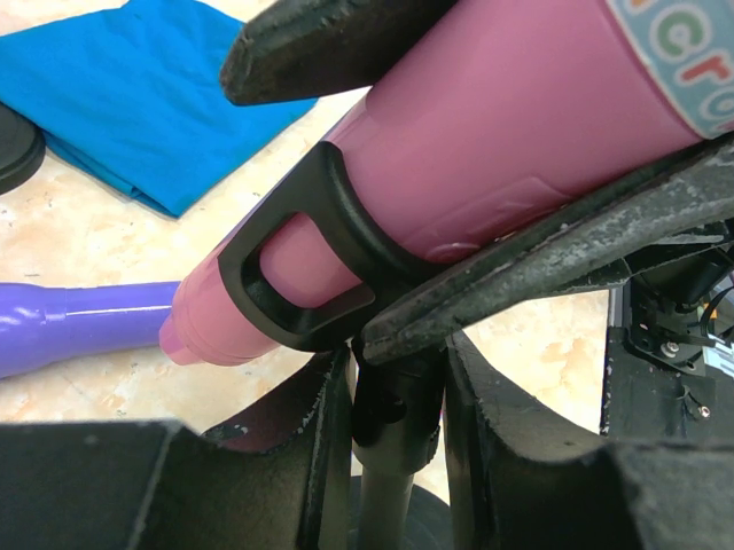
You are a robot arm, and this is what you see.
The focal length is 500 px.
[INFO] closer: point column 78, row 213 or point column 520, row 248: Point column 520, row 248
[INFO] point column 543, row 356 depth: 36 centimetres
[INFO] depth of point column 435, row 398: 12 centimetres
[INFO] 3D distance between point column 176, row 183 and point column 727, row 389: 46 centimetres
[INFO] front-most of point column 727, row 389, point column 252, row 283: Point column 252, row 283
